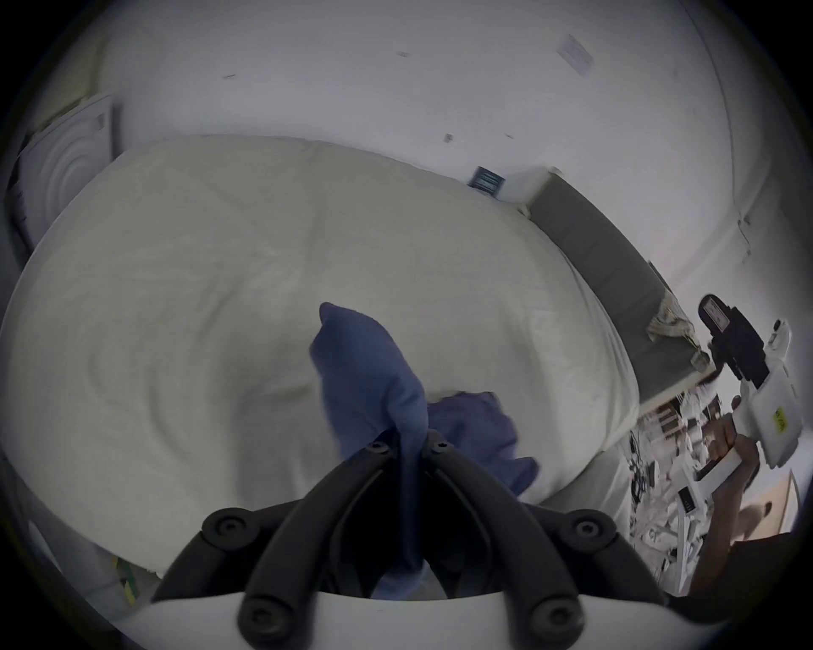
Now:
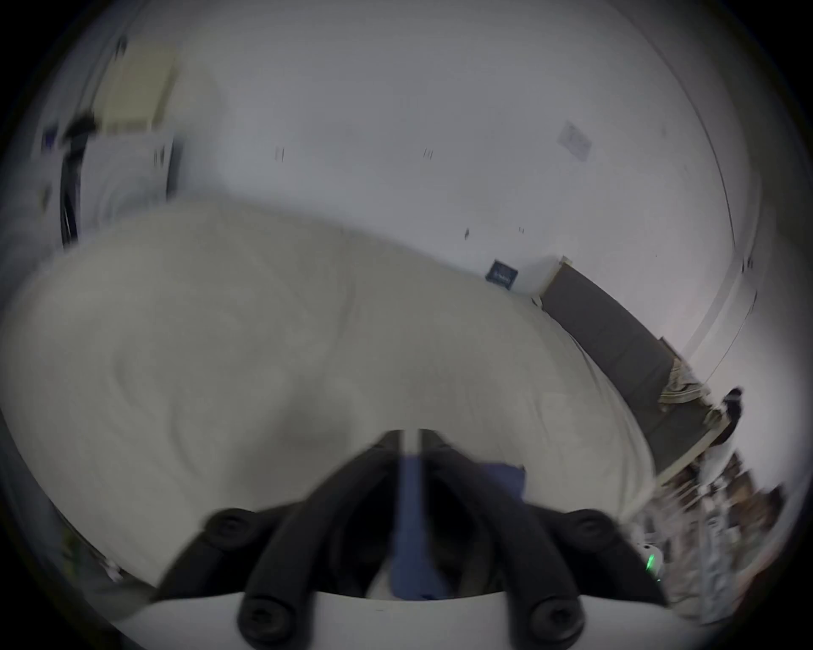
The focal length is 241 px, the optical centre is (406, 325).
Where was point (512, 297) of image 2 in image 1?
[498, 206]
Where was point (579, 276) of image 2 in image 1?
[570, 189]
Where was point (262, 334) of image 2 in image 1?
[225, 283]
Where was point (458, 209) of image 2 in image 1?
[437, 113]
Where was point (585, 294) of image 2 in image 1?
[577, 208]
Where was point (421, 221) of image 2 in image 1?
[396, 127]
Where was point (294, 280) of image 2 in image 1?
[255, 212]
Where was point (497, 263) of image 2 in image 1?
[481, 169]
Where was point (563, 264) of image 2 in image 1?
[553, 175]
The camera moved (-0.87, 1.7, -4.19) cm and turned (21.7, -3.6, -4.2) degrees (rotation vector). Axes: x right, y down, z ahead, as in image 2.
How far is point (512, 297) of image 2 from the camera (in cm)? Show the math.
Match in image 1: (498, 206)
Lens distortion: too large to triangulate
Depth ≈ 113.5 cm
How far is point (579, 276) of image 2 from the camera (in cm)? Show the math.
Match in image 1: (570, 189)
Lens distortion: too large to triangulate
Depth ≈ 103.1 cm
